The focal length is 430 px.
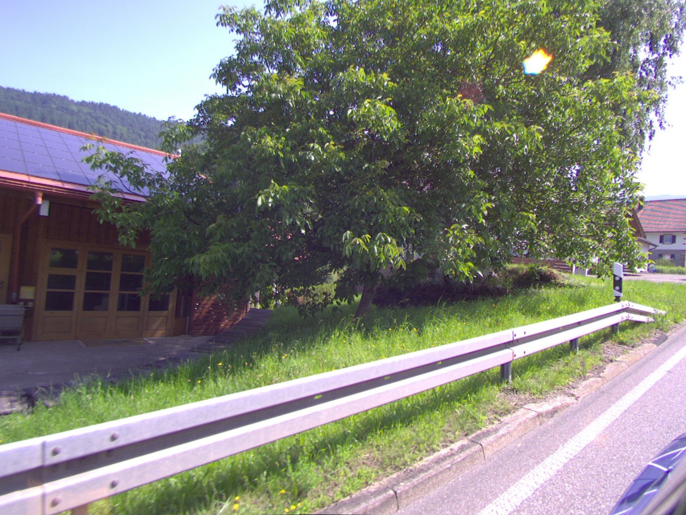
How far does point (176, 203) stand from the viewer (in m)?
8.57

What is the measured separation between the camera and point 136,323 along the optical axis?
673 inches

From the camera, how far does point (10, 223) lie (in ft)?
46.3

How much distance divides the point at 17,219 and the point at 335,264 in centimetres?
1220

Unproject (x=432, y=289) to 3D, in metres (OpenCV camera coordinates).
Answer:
(3.46, 1.19, 16.76)

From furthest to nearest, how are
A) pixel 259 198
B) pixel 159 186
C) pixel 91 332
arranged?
pixel 91 332
pixel 159 186
pixel 259 198

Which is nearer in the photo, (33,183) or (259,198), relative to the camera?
(259,198)

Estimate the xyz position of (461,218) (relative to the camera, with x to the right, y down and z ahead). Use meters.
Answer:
(2.21, -0.71, 8.08)

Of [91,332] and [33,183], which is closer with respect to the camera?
[33,183]

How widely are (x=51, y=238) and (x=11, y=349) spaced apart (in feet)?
12.8

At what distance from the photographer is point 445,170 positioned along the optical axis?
29.1ft

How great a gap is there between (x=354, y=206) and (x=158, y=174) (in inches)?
180

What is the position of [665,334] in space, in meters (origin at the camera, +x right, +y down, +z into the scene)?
(5.85, 1.33, 8.09)

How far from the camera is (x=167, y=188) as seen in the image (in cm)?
902

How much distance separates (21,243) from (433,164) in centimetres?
1423

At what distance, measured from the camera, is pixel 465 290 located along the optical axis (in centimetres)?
1608

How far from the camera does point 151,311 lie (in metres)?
21.6

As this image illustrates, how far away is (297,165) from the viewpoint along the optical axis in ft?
24.4

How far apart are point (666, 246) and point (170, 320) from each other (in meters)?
76.0

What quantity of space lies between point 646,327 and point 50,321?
17692mm

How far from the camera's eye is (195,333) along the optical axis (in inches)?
740

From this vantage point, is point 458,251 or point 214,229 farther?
point 214,229

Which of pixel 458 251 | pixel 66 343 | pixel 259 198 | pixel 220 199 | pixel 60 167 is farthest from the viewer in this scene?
pixel 66 343
